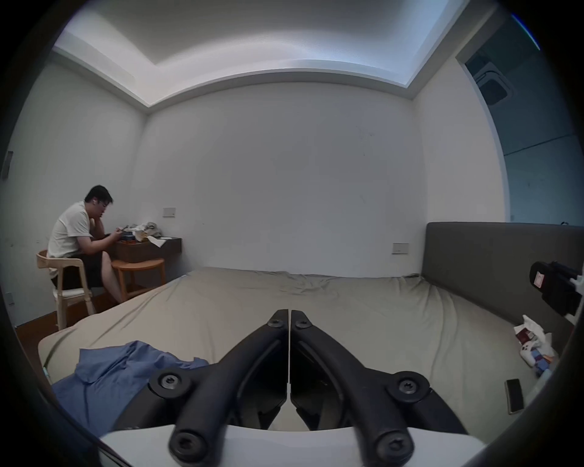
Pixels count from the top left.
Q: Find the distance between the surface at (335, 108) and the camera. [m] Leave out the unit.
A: 1.290
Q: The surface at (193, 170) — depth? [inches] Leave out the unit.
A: 55.0
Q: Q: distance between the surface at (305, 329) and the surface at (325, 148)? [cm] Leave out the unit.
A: 147.8
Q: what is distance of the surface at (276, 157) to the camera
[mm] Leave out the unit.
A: 1345
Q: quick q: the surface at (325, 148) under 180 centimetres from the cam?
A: Yes
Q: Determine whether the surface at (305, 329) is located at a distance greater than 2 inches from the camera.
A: Yes
